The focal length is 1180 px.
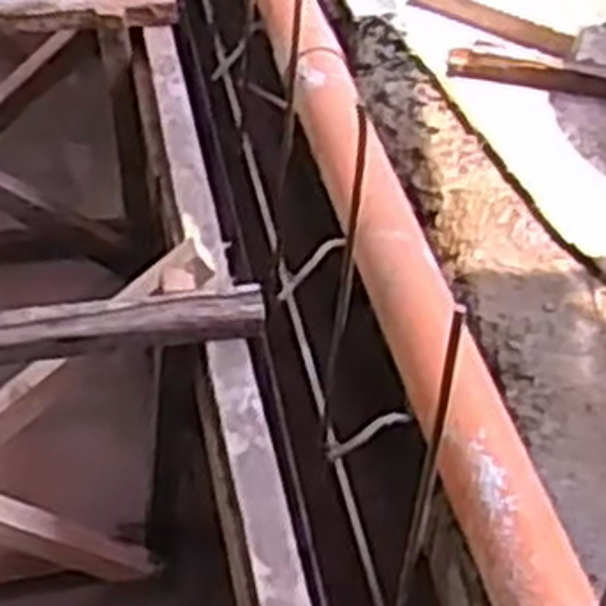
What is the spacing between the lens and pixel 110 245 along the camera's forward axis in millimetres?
1903

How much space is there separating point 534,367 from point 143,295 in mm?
433

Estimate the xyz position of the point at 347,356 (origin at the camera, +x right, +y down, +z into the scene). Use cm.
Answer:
(5.2, 6.2, 138.0)

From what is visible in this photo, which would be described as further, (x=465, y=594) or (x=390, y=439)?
(x=390, y=439)

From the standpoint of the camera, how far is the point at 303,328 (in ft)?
4.915

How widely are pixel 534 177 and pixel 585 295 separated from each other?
0.619 ft

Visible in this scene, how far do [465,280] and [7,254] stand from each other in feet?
3.292

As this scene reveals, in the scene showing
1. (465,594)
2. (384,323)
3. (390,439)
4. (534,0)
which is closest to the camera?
(465,594)

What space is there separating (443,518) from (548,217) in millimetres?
405

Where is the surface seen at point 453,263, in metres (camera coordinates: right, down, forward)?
(0.174, -0.046, 1.364)

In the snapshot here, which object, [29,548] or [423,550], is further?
[29,548]

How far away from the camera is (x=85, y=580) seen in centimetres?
155.8

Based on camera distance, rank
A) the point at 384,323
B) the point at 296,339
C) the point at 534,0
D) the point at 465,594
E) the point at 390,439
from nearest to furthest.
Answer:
the point at 465,594, the point at 384,323, the point at 390,439, the point at 296,339, the point at 534,0

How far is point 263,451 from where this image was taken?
1206 mm

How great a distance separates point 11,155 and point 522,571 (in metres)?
1.842

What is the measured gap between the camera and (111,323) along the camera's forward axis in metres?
1.291

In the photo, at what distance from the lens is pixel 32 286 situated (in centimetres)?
208.8

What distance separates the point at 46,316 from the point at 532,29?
783mm

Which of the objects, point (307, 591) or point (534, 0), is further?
point (534, 0)

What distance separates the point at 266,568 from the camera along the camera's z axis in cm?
113.0

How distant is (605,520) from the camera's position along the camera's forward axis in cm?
110.9

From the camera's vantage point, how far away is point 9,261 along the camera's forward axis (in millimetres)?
2102

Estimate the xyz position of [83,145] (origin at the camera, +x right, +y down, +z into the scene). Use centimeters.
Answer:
(-47.2, -34.0, 255.2)
